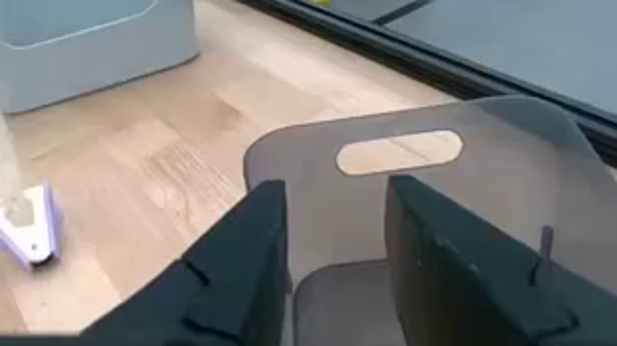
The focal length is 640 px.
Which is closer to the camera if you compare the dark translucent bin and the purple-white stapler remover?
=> dark translucent bin
